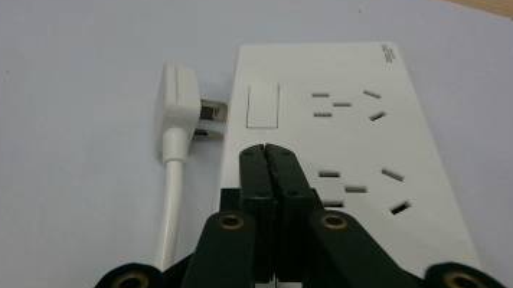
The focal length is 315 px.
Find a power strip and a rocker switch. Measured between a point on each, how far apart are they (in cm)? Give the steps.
Power strip: at (335, 144), depth ≈ 12.8 cm
Rocker switch: at (263, 106), depth ≈ 14.5 cm
Offset in the image plane ≈ 3.4 cm
Depth offset = 14.5 - 12.8 = 1.7 cm
Straight-line distance = sqrt(offset in the image plane^2 + depth offset^2) = sqrt(3.4^2 + 1.7^2) = 3.8 cm
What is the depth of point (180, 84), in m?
0.146
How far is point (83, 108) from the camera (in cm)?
19.3
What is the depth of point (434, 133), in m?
0.159
